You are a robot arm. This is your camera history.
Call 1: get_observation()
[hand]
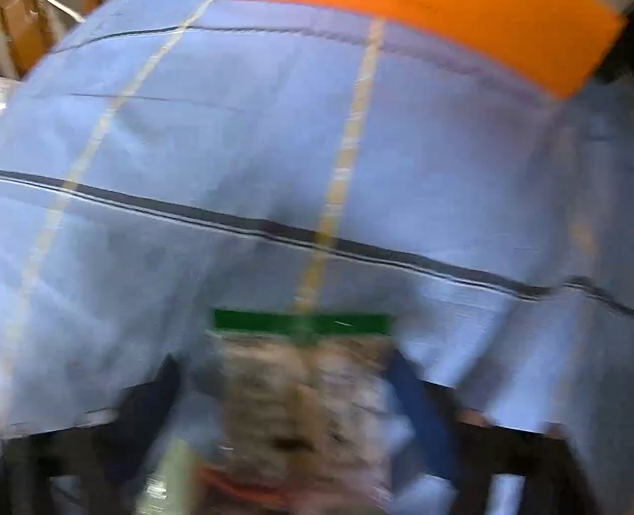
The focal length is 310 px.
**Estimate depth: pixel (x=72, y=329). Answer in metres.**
0.124 meters

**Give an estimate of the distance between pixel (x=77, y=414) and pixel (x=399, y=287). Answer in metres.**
0.186 meters

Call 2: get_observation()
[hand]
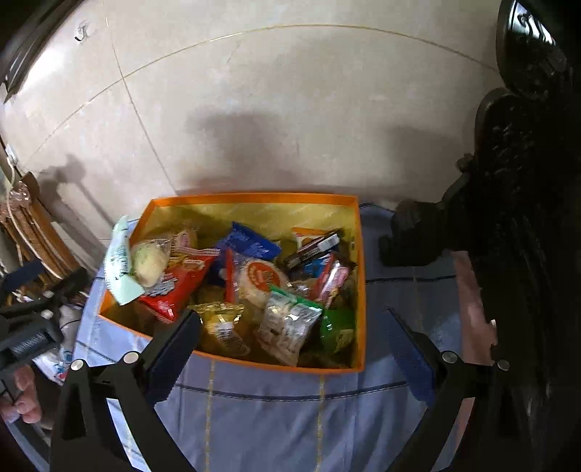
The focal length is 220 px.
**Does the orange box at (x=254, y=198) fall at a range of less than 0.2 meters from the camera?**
no

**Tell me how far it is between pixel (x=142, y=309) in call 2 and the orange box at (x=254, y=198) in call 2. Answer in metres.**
0.234 meters

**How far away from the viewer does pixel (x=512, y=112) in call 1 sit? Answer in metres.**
0.188 meters

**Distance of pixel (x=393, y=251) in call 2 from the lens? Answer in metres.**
0.309 meters

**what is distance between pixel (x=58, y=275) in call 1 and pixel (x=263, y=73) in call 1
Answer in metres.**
0.181 meters

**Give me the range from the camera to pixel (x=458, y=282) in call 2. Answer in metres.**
0.300 meters

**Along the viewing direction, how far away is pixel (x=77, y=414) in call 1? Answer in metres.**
0.114 meters

